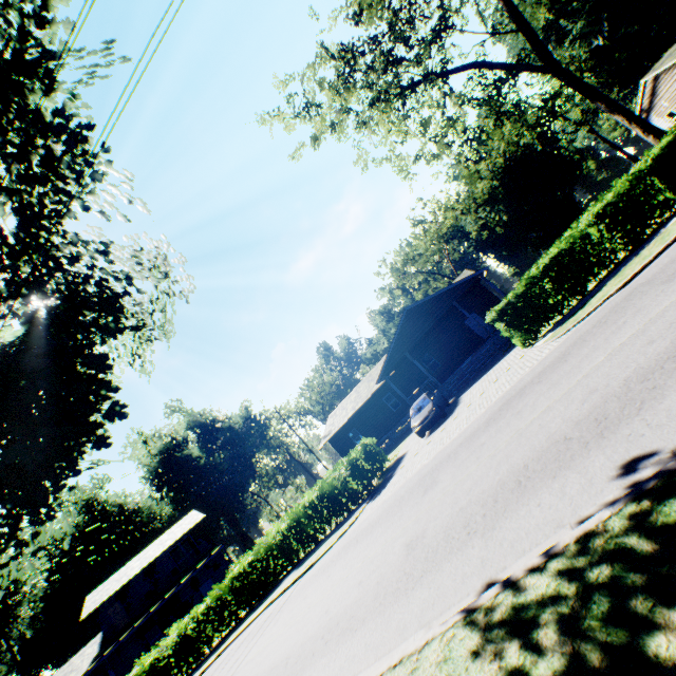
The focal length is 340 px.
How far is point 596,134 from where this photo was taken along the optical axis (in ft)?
172

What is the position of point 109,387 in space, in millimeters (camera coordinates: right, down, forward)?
(-6723, 1444, 9938)

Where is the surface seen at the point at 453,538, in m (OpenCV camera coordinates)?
(2.08, 3.60, 6.08)

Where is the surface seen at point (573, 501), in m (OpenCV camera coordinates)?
(2.97, 2.06, 4.27)

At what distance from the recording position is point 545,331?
49.9ft

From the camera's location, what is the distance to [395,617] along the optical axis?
5500 millimetres

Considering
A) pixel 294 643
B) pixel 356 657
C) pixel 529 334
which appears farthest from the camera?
pixel 529 334

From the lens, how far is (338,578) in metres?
9.94

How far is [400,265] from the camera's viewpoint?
6712cm

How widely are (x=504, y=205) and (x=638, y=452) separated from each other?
51.2 m

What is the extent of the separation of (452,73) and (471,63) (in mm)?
1028

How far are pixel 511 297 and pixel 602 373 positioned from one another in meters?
8.64

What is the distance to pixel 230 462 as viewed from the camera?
7694cm

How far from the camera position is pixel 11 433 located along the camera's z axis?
8.85 m

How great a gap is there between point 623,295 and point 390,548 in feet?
31.3

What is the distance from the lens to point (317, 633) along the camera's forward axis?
775 centimetres

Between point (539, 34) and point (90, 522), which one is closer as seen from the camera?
point (539, 34)

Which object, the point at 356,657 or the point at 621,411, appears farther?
the point at 356,657

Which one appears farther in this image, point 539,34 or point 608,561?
point 539,34

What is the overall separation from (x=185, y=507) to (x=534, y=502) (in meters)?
81.0

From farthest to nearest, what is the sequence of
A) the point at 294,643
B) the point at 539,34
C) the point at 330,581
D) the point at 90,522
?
1. the point at 90,522
2. the point at 539,34
3. the point at 330,581
4. the point at 294,643

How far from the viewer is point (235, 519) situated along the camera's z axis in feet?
252

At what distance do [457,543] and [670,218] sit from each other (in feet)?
48.2
